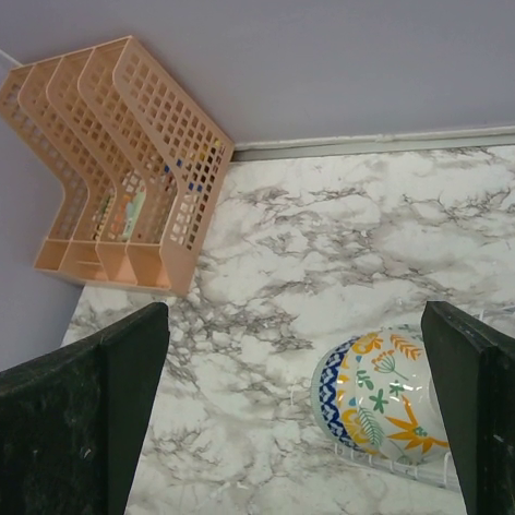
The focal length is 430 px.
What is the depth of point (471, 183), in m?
0.61
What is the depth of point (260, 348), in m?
0.65
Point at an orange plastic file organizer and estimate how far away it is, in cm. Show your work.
Position in the image: (140, 159)
Edges: (95, 47), (154, 289)
Size in pixels = sqrt((154 - 95)^2 + (289 - 47)^2) = 249 px
Actual size: about 39.8 cm
Distance from the camera = focal length * actual size / size in pixels = 430 * 39.8 / 249 = 68.7 cm
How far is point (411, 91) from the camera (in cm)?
61.0
